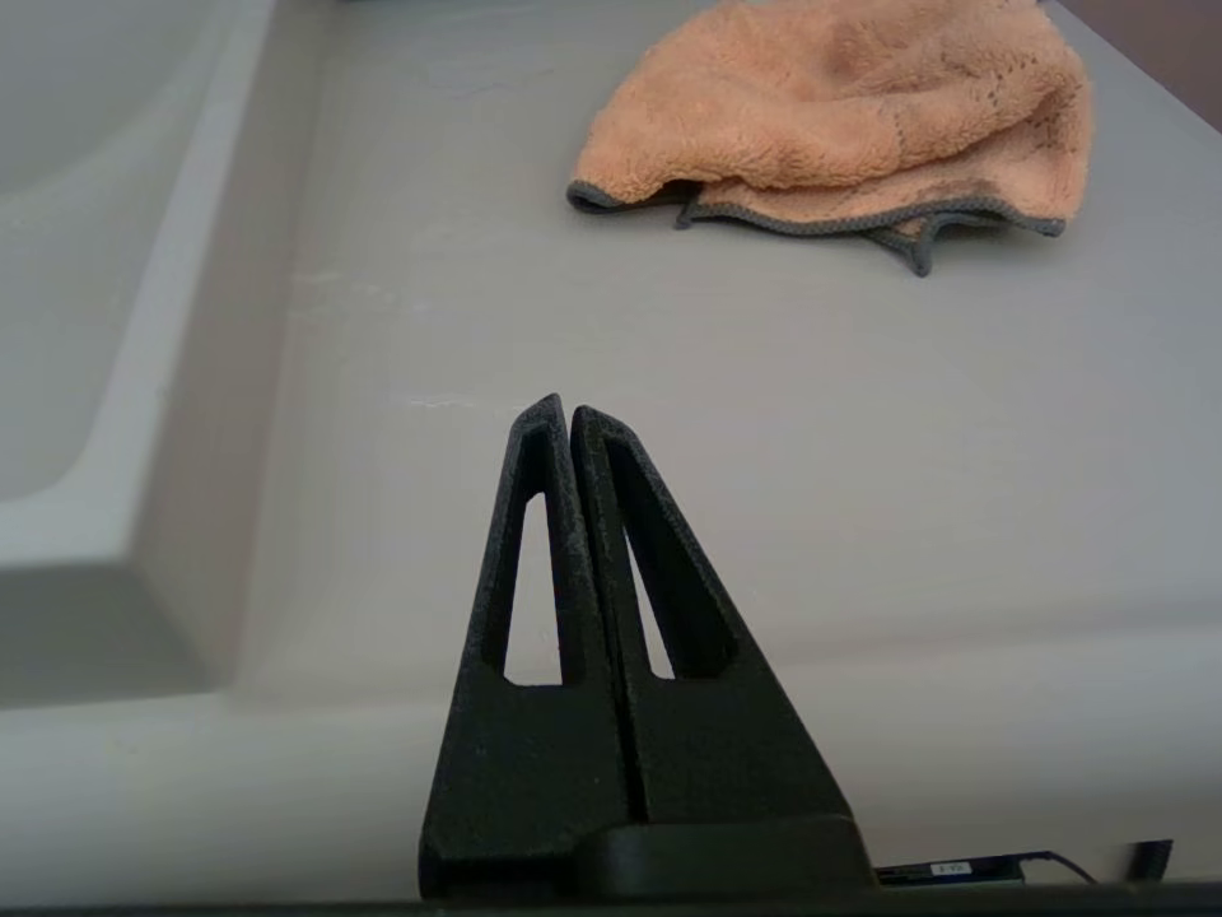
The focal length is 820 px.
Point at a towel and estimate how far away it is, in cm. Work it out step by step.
Location: (877, 119)
Edges: (588, 138), (1090, 138)
Span in pixels = 1090 - 588 = 502 px
Actual span ≈ 16.7 cm
Depth = focal length · actual span / span in pixels = 820 · 16.7 / 502 = 27.3 cm
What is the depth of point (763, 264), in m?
0.283
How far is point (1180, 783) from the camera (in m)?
0.186
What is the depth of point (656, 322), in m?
0.266
